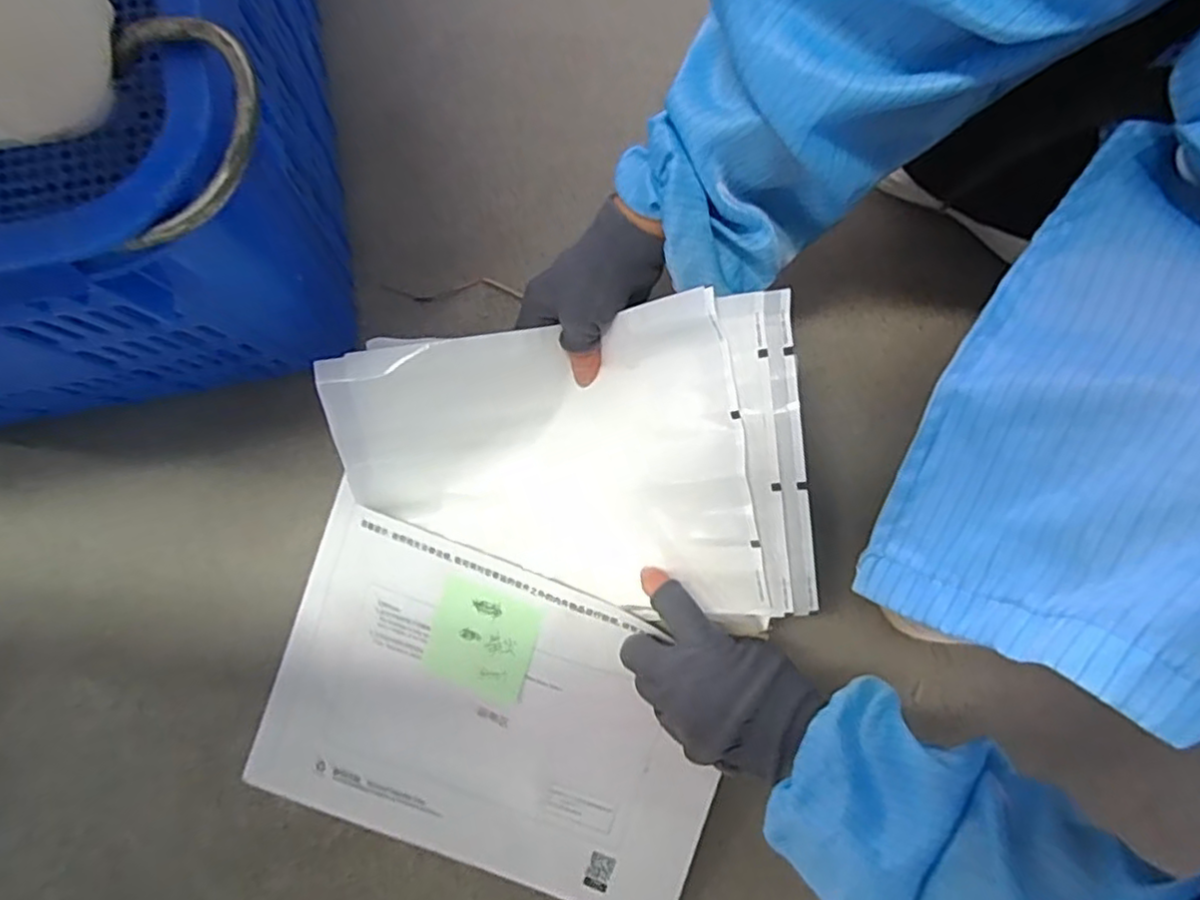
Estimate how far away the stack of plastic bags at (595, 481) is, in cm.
44.7
